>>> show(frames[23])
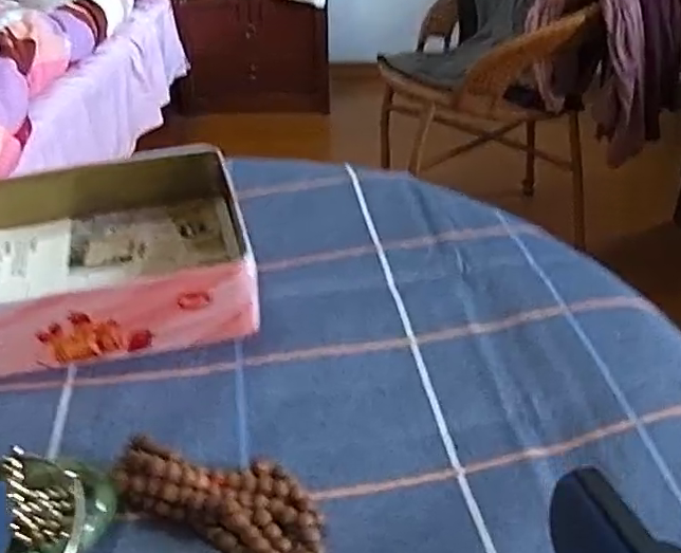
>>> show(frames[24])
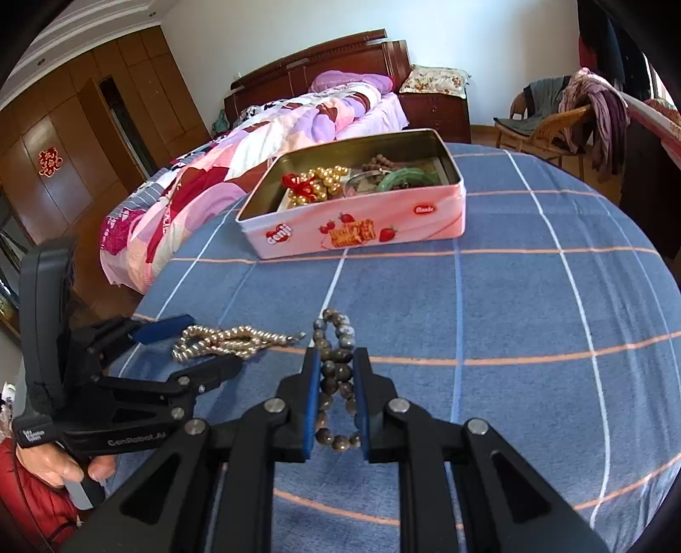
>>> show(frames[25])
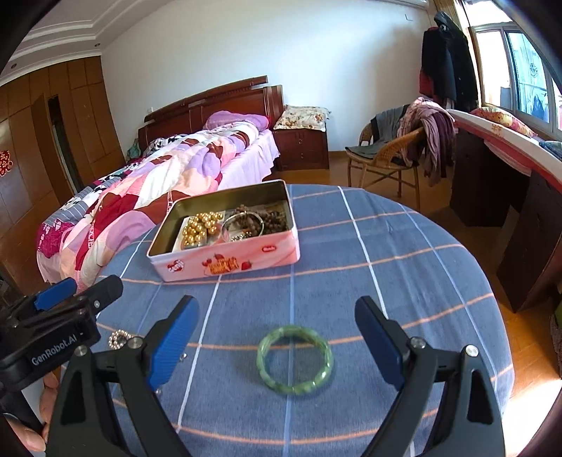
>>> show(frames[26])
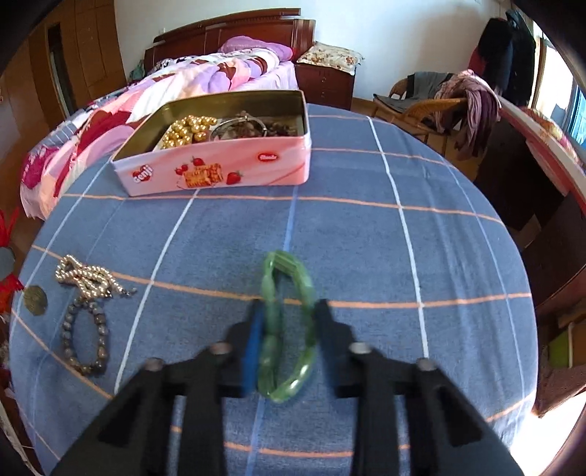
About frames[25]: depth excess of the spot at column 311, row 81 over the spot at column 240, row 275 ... 1.6 meters
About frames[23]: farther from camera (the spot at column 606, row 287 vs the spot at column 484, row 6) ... the spot at column 484, row 6
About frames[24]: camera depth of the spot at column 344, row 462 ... 0.1 meters
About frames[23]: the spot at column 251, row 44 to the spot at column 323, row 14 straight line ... 0.3 meters
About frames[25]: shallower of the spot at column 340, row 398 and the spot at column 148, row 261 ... the spot at column 340, row 398
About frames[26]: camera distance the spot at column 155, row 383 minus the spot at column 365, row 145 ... -0.2 meters
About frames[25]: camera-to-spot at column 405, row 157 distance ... 0.9 meters
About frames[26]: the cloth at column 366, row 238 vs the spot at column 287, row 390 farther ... the cloth at column 366, row 238
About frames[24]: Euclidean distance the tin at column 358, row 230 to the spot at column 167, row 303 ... 0.2 meters
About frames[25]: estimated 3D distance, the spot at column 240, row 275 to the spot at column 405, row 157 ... 1.1 meters
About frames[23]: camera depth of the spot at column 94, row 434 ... 0.3 meters
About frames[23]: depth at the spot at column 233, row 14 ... 2.1 meters
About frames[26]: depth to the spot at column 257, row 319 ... 0.1 meters
